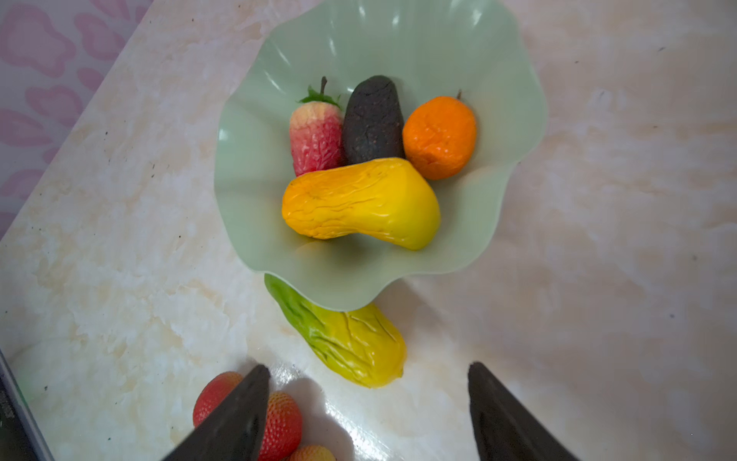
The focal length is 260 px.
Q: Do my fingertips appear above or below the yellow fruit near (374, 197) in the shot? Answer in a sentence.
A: The fingertips appear below the yellow fruit near (374, 197) in the shot.
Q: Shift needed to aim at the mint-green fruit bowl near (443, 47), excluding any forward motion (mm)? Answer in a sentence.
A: In the wrist camera view, aligning the jaws with the mint-green fruit bowl near (443, 47) takes a move of 62 mm right and 115 mm up.
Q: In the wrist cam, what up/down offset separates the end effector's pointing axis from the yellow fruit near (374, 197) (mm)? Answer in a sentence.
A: Relative to where the jaws point in the wrist view, the yellow fruit near (374, 197) is 41 mm up.
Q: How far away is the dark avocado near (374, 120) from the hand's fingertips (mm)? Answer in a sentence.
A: The dark avocado near (374, 120) is located 151 mm from the end effector's fingertips.
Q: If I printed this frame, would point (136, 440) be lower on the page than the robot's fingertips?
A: Yes.
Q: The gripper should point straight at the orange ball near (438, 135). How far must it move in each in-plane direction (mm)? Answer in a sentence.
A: In its own frame, the gripper should go toward the orange ball near (438, 135) by 49 mm right and 64 mm up.
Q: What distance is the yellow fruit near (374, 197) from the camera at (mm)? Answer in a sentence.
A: The photo places the yellow fruit near (374, 197) at a depth of 136 mm.
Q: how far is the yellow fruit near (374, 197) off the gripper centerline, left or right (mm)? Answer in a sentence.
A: The side-to-side move that centers the gripper on the yellow fruit near (374, 197) is 6 mm right.
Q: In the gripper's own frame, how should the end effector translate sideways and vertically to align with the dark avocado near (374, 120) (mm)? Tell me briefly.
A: Shift 9 mm right and 70 mm up.
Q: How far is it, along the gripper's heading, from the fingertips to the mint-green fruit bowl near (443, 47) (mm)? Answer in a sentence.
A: Ignoring sideways offset, the mint-green fruit bowl near (443, 47) is ahead of the fingertips along the tool axis by 171 mm.
